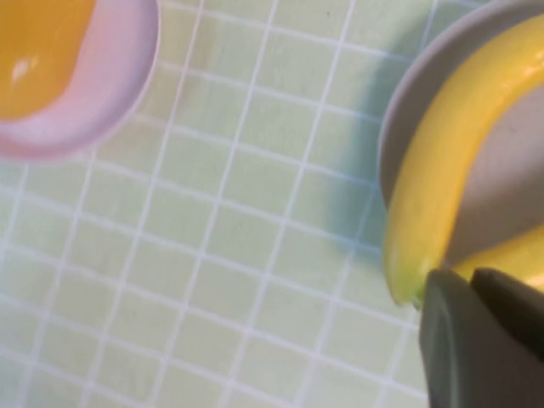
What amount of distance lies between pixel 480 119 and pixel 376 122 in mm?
69

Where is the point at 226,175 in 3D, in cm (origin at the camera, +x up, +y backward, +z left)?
(2.7, -35.4, 3.0)

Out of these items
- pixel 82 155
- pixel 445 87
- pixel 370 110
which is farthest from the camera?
pixel 82 155

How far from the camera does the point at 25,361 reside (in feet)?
1.275

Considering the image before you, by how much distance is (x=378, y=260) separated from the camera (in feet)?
1.098

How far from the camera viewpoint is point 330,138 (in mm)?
337

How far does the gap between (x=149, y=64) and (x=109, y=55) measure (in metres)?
0.033

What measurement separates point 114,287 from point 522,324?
322 mm

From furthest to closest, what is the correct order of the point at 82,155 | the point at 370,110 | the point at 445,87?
1. the point at 82,155
2. the point at 370,110
3. the point at 445,87

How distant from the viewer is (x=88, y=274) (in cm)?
37.7

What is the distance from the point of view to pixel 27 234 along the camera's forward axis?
38.7cm

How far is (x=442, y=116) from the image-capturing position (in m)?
0.282

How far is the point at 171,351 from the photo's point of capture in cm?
36.5

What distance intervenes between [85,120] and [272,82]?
0.457ft

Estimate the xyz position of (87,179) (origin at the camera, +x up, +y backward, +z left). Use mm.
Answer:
(25, -372, 131)

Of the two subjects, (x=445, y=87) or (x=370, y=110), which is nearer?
(x=445, y=87)

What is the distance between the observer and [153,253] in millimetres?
366

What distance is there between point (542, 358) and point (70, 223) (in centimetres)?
35.3

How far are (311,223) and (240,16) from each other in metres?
0.147

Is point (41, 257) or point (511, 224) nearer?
point (511, 224)

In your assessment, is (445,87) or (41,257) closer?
(445,87)

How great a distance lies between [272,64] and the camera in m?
0.345

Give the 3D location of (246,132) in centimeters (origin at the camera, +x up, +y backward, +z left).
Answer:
(5.6, -34.9, 1.6)
